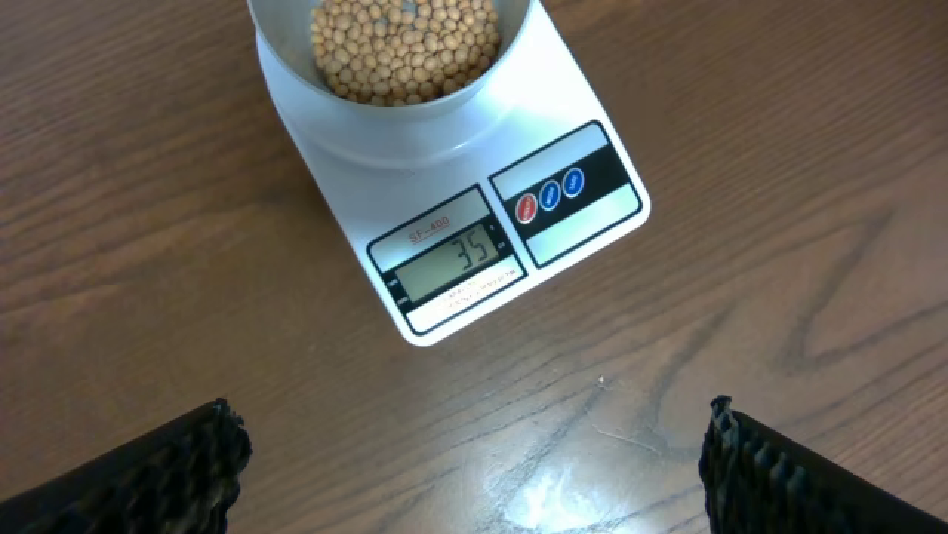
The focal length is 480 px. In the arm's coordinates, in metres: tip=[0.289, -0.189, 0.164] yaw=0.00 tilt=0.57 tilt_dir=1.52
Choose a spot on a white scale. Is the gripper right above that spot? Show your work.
White scale: at (482, 187)
Where the gripper would land: (465, 363)
Gap right in the picture ≈ 0.007 m
Gap up in the picture ≈ 0.092 m
Picture right, in the arm's axes = (cos(yaw), sin(yaw)) = (cos(0.00), sin(0.00)) = (1.000, 0.000)
Picture up, in the arm's axes = (-sin(yaw), cos(yaw)) = (0.000, 1.000)
Move = gap right × picture right + gap up × picture up = 0.007 × (1.000, 0.000) + 0.092 × (0.000, 1.000) = (0.007, 0.092) m
Goal = tip + move = (0.289, -0.189) + (0.007, 0.092) = (0.296, -0.097) m
Length of the move = √(0.007² + 0.092²) = 0.092 m
Lined up (within 0.02 m)? 0.092 ≥ 0.02, so no
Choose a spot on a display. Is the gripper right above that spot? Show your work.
Display: at (465, 251)
Where the gripper would land: (465, 363)
Gap right in the picture ≈ -0.001 m
Gap up in the picture ≈ 0.059 m
Picture right, in the arm's axes = (cos(yaw), sin(yaw)) = (cos(0.00), sin(0.00)) = (1.000, 0.000)
Picture up, in the arm's axes = (-sin(yaw), cos(yaw)) = (0.000, 1.000)
Move = gap right × picture right + gap up × picture up = -0.001 × (1.000, 0.000) + 0.059 × (0.000, 1.000) = (-0.001, 0.059) m
Goal = tip + move = (0.289, -0.189) + (-0.001, 0.059) = (0.288, -0.130) m
Length of the move = √((-0.001)² + 0.059²) = 0.059 m
Lined up (within 0.02 m)? 0.059 ≥ 0.02, so no
